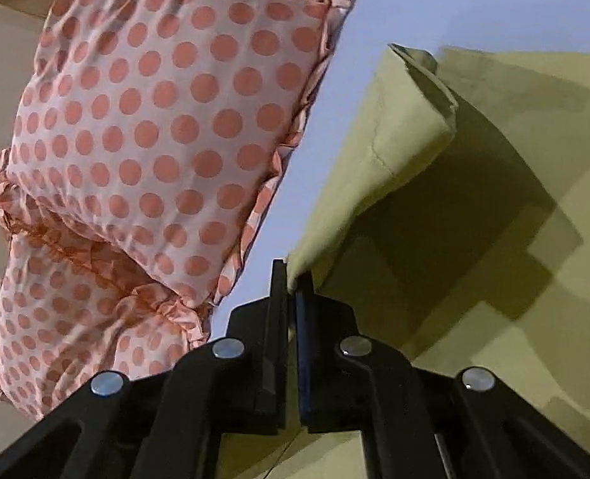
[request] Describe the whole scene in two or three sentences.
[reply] A black gripper is pinching a fold of olive-beige cloth above a pale bluish-white surface that looks like a bed sheet. On the left are pillows in light fabric with salmon-coloured polka dots and ruffled edges. More of the olive-beige cloth spreads out on the right, with shadows across it.
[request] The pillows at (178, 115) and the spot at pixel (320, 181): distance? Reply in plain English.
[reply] About 16.6 centimeters.
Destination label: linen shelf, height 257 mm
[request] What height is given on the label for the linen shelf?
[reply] 257 mm
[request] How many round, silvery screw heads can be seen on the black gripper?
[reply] Four screw heads
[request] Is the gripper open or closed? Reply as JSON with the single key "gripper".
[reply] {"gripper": "closed"}
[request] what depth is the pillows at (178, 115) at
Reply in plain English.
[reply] I'd say 35.7 centimeters.
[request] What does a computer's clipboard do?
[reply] It temporarily holds copied or cut content so that it can be pasted somewhere else.
